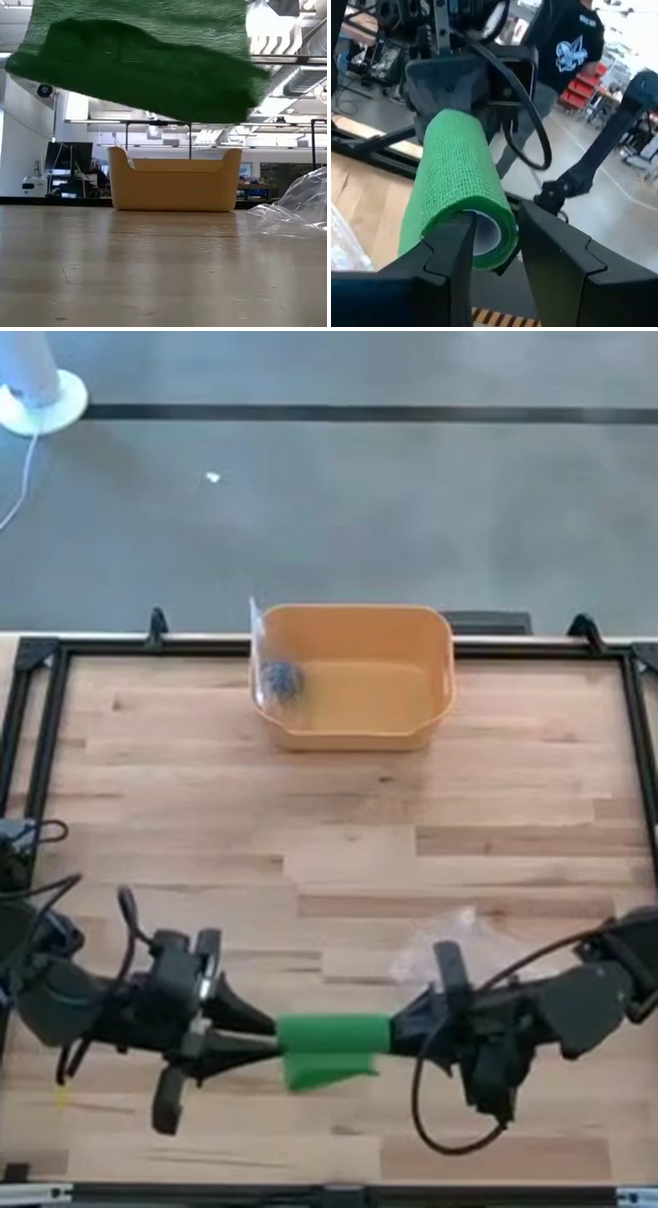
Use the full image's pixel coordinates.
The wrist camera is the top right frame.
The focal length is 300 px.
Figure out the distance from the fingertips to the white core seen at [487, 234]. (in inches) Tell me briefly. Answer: That's about 0.3 in.
